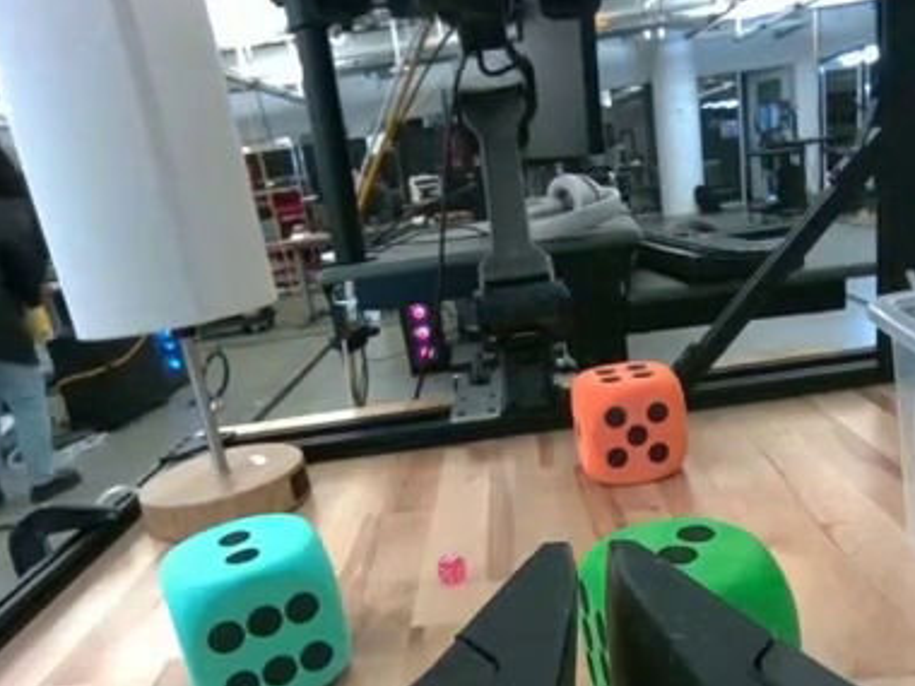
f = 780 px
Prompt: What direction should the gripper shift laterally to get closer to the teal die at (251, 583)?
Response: left

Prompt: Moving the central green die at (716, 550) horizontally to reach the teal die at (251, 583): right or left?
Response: left

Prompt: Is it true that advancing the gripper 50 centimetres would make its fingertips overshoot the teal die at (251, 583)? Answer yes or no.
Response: yes

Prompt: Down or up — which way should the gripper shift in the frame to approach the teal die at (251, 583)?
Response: down

